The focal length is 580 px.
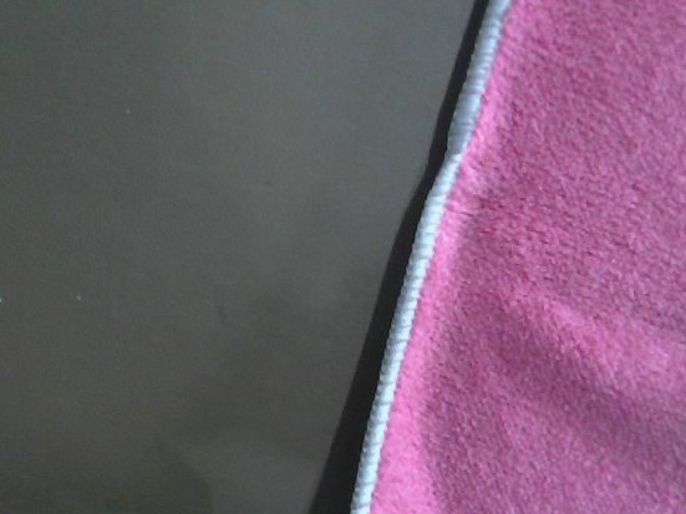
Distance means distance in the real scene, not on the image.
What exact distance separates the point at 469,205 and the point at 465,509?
0.090 m

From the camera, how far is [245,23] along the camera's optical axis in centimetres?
16.2

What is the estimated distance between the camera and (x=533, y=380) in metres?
0.171

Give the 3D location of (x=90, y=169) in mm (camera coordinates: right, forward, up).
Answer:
(-69, 158, 24)

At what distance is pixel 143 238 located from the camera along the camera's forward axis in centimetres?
16.0

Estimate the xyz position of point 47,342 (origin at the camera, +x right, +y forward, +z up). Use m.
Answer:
(-0.082, 0.158, -0.024)

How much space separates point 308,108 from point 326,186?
0.022m

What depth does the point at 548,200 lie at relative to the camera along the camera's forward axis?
17.1cm

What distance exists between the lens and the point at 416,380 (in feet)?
0.549

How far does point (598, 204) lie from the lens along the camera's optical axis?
17.3cm

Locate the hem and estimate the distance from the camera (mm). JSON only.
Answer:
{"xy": [411, 286], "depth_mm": 168}

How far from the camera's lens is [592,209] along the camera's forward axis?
0.566 feet

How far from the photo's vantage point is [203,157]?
0.162 metres

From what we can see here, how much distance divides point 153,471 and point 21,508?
0.124 feet

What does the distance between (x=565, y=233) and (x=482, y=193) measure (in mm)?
28
